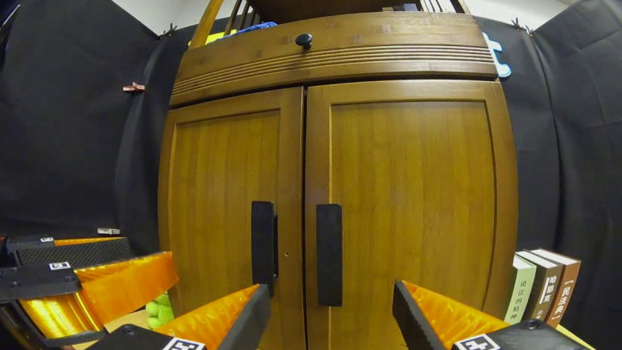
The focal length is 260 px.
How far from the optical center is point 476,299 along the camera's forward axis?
24.6 centimetres

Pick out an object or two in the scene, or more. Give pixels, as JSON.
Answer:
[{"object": "cabinet", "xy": [335, 198]}]

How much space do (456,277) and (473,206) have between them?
10.5cm

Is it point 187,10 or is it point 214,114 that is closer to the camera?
point 214,114

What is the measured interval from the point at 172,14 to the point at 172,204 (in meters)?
1.61

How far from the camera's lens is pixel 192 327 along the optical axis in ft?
0.29

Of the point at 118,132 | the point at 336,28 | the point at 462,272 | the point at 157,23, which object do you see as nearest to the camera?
the point at 462,272

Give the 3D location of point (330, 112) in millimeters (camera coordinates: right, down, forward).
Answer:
(26, -95, 332)

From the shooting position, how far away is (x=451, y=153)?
278 millimetres

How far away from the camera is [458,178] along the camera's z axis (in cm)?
27.3

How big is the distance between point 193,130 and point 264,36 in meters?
0.23

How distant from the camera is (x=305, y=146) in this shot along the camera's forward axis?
0.35 metres

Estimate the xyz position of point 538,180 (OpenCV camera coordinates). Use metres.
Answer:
(0.845, 0.026, 0.673)

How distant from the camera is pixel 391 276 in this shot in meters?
0.29

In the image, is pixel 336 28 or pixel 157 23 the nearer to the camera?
pixel 336 28

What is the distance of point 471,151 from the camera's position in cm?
27.0

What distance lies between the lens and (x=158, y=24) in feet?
3.46

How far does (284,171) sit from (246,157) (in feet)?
0.22
